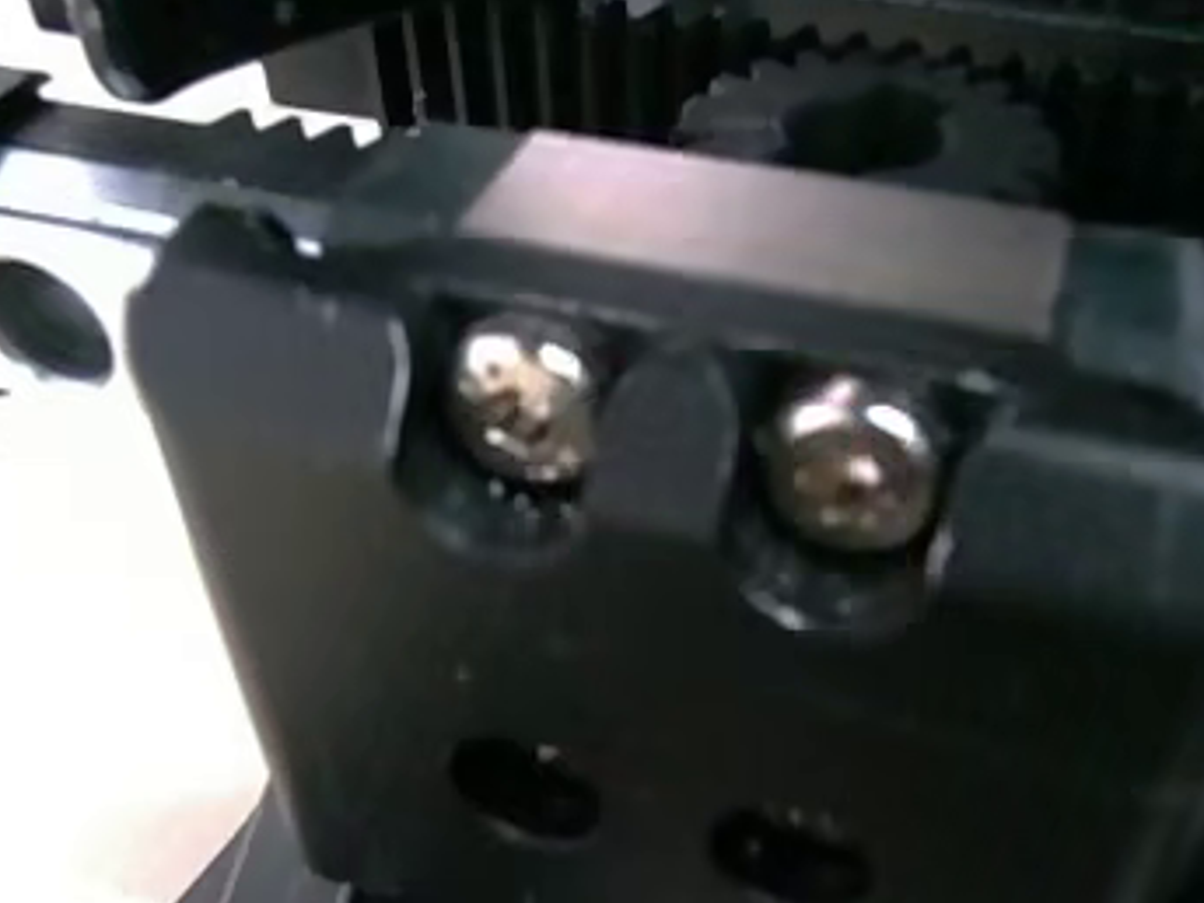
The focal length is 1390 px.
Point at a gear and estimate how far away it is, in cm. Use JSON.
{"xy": [873, 120], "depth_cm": 5.8}
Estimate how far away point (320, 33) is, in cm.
6.5
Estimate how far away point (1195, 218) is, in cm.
6.5
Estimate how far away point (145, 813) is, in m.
0.101
